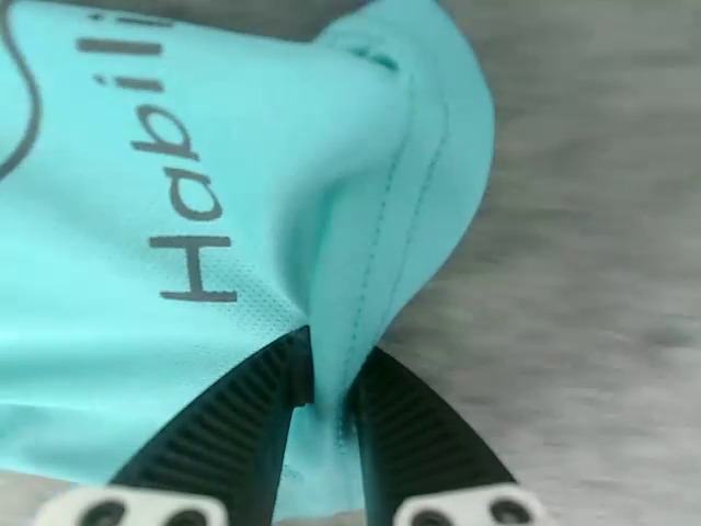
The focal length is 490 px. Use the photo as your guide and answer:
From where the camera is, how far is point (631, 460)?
169 mm

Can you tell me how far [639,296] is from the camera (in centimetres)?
13.9

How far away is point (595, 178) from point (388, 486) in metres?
0.089

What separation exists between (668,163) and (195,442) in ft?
0.402

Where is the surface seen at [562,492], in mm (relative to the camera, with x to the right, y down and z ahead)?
(72, 82, 178)

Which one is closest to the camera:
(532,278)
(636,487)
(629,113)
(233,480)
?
(233,480)

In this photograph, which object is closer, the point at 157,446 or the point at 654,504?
the point at 157,446

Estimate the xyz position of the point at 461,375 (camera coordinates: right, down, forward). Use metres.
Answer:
(0.031, 0.035, 0.155)

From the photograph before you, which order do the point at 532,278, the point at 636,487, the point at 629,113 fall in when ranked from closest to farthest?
the point at 629,113 → the point at 532,278 → the point at 636,487

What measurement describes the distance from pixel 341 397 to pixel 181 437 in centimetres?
4.6

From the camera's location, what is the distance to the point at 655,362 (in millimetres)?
149

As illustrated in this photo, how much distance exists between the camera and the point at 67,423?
0.509 feet

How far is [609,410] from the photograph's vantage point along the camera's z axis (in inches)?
6.25

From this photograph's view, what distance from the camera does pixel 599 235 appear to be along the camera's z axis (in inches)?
5.13

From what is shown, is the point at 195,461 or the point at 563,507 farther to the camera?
the point at 563,507

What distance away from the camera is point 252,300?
0.134m

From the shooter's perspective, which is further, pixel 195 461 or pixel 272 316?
pixel 272 316

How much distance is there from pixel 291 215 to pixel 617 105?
0.080 m

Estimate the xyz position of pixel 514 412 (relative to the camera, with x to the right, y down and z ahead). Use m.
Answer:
(0.050, 0.048, 0.161)

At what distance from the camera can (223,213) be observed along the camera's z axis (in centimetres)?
12.4

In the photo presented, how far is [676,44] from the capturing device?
0.353ft

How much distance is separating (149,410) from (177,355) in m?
0.022
